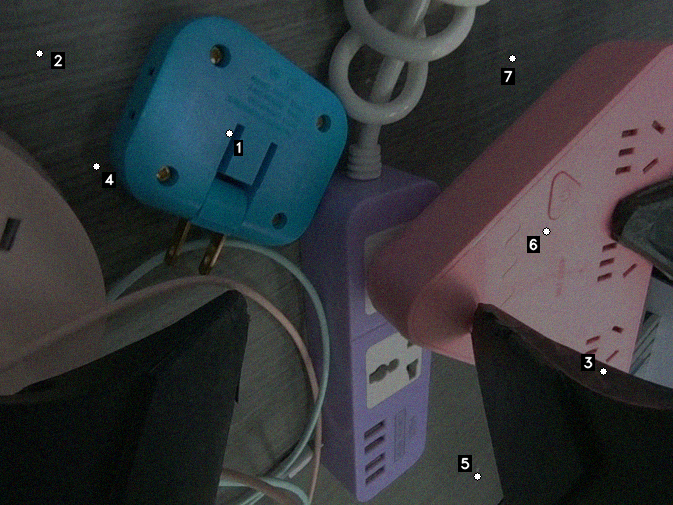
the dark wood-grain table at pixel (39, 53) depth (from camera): 115 mm
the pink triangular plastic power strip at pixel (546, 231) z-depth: 146 mm
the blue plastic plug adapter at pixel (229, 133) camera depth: 133 mm
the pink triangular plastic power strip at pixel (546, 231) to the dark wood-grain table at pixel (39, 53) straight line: 151 mm
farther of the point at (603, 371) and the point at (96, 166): The point at (96, 166)
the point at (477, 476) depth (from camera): 388 mm
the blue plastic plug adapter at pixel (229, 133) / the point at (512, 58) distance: 165 mm
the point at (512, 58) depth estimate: 225 mm
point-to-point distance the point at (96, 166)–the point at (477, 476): 389 mm
